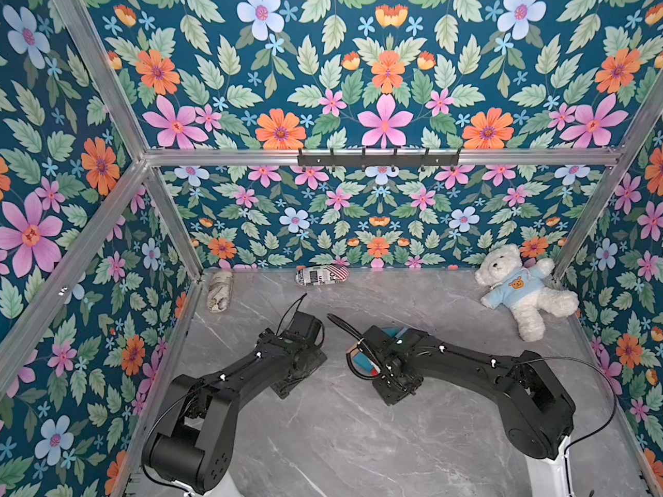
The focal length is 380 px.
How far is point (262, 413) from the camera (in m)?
0.926
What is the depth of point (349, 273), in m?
1.205
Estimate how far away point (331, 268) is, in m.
1.179
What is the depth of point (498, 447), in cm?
87.5
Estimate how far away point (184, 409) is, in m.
0.503
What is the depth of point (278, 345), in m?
0.677
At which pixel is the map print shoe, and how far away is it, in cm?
(221, 281), 115.3 cm
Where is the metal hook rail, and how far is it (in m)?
(395, 160), 0.933 m
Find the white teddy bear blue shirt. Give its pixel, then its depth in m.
(516, 284), 1.077 m
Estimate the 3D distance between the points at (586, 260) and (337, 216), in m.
0.752
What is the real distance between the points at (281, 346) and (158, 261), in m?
0.607
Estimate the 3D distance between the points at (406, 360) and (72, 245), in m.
0.679
